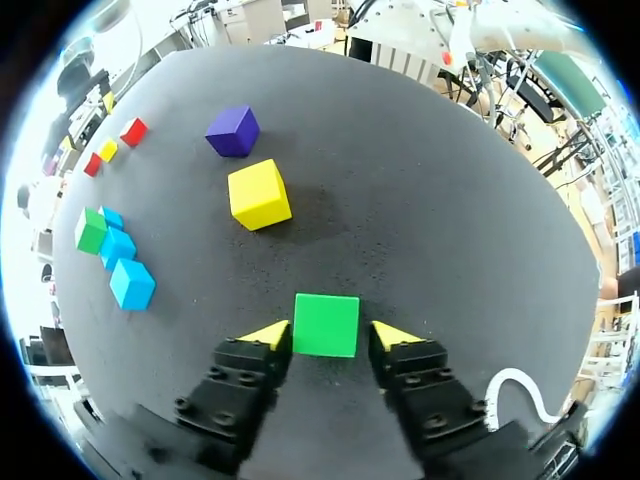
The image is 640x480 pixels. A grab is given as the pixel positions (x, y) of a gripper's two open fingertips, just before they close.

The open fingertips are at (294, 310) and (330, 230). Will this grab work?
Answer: No

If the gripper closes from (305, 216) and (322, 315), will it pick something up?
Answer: No

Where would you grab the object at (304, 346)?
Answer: [[282, 318], [371, 322]]

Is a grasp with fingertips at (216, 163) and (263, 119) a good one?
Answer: Yes

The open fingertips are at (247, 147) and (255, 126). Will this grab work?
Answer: No

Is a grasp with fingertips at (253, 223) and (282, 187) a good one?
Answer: No

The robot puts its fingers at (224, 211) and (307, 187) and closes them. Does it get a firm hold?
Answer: Yes

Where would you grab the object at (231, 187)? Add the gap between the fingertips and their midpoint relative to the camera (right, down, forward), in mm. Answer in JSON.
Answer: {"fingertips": [[230, 214], [302, 188]], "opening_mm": 54, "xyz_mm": [-44, -29, 135]}

